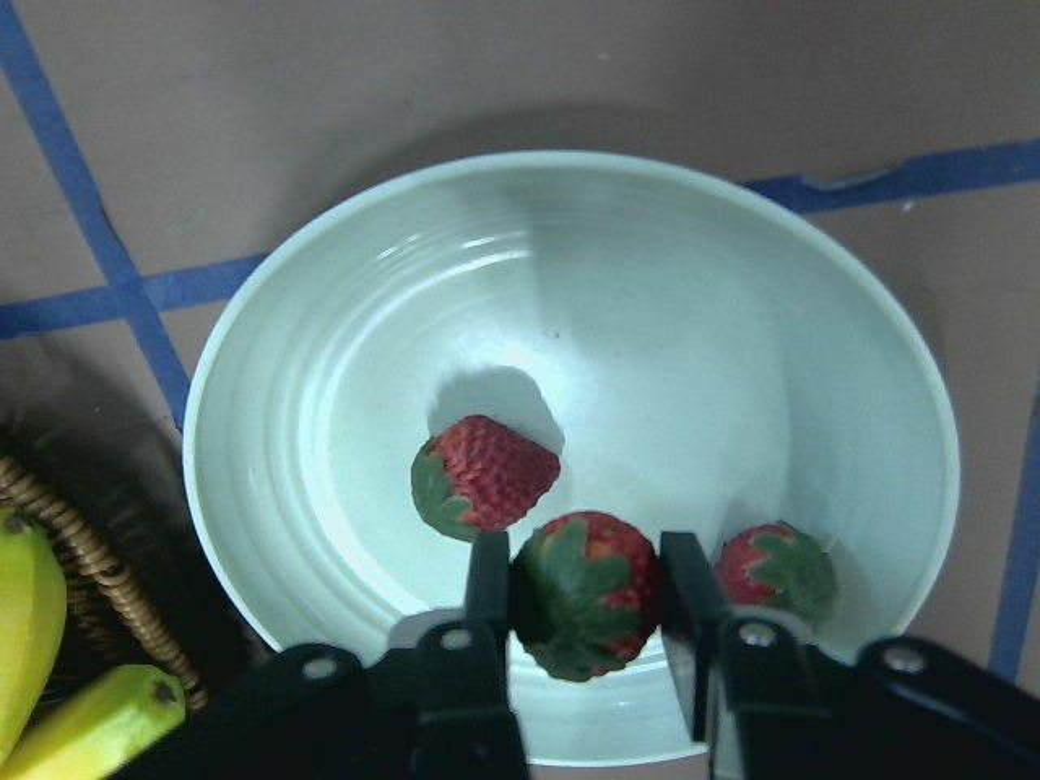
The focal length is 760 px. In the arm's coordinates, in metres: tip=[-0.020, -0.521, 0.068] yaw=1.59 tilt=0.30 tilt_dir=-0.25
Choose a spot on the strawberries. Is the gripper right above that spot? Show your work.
Strawberries: at (584, 590)
Going straight down, the gripper lands at: (587, 571)
Offset right in the image ~ 0.000 m
Offset up in the image ~ 0.012 m, ignoring height (the point only appears below the landing spot because of the viewpoint)
Image right, in the arm's axes = (cos(yaw), sin(yaw)) = (cos(1.59), sin(1.59)) = (-0.019, 1.000)
Image up, in the arm's axes = (-sin(yaw), cos(yaw)) = (-1.000, -0.019)
Move = offset right * image right + offset up * image up = 0.000 * (-0.019, 1.000) + 0.012 * (-1.000, -0.019) = (-0.012, 0.000) m
Goal = tip + move = (-0.020, -0.521) + (-0.012, 0.000) = (-0.032, -0.521) m
Length of the move = sqrt((-0.012)**2 + 0.000**2) = 0.012 m
Lined up (within 0.02 m)? 0.012 < 0.02, so yes
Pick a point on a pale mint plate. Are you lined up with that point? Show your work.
Pale mint plate: at (650, 325)
Going straight down, the gripper lands at: (587, 571)
Offset right in the image ~ 0.014 m
Offset up in the image ~ 0.034 m
Image right, in the arm's axes = (cos(yaw), sin(yaw)) = (cos(1.59), sin(1.59)) = (-0.019, 1.000)
Image up, in the arm's axes = (-sin(yaw), cos(yaw)) = (-1.000, -0.019)
Move = offset right * image right + offset up * image up = 0.014 * (-0.019, 1.000) + 0.034 * (-1.000, -0.019) = (-0.034, 0.013) m
Goal = tip + move = (-0.020, -0.521) + (-0.034, 0.013) = (-0.054, -0.508) m
Length of the move = sqrt((-0.034)**2 + 0.013**2) = 0.036 m
Lined up (within 0.02 m)? 0.036 >= 0.02, so no
